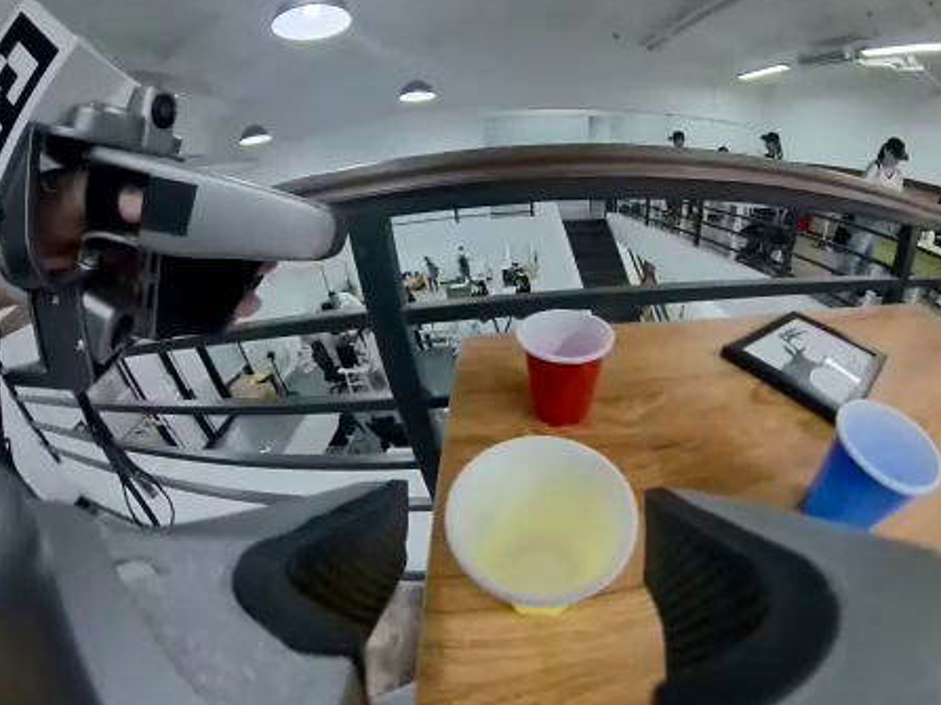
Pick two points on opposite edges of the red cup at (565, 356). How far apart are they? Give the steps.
Actual size ≈ 9.6 cm
Opposite edges: (565, 310), (565, 424)
Apparent size = 424 - 310 = 114 px
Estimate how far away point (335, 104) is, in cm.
400.8
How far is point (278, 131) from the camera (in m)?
4.047
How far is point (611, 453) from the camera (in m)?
0.231
